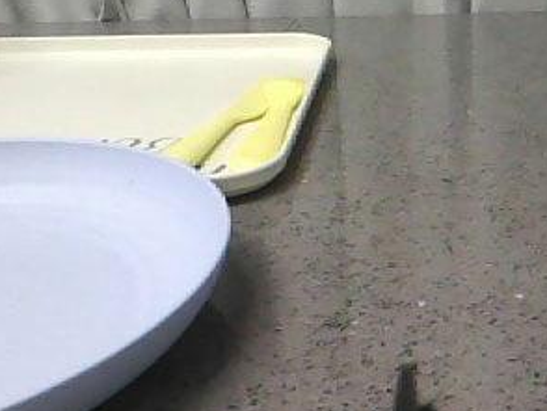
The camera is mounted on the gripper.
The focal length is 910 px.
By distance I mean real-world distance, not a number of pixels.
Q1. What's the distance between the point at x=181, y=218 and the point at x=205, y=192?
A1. 1.5 cm

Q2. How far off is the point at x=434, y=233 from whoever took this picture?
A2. 36.8 cm

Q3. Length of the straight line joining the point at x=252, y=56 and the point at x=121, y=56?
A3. 9.2 cm

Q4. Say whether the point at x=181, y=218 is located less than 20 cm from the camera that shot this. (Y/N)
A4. N

